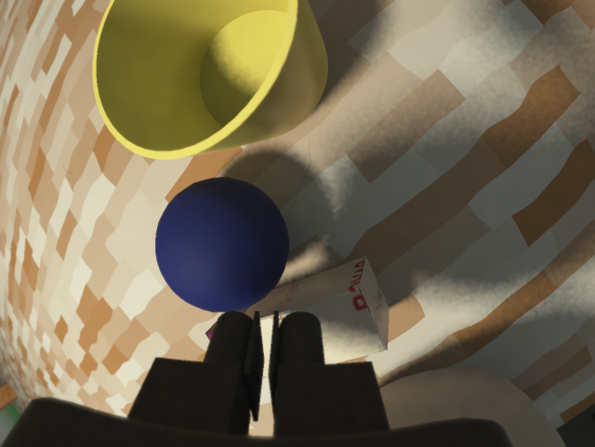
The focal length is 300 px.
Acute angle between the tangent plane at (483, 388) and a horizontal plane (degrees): 75
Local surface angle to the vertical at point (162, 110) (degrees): 5
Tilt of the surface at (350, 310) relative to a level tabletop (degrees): 0
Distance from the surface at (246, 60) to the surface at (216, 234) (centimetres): 8.6
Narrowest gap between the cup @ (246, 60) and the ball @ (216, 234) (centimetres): 1.2
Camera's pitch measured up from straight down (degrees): 22
